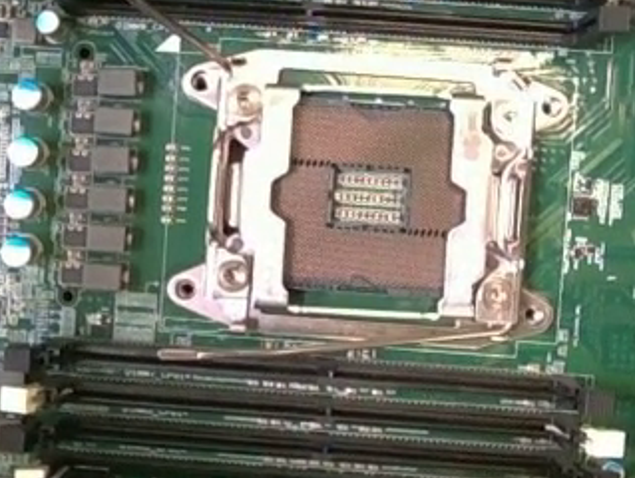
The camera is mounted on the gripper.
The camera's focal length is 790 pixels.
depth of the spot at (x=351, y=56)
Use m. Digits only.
0.212
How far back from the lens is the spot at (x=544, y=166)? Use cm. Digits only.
21.6
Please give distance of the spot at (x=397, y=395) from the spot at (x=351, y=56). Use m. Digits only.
0.092
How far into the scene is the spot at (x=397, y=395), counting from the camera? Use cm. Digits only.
21.3
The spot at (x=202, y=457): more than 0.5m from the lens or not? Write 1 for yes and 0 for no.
0
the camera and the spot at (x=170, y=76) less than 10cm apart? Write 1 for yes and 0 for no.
0
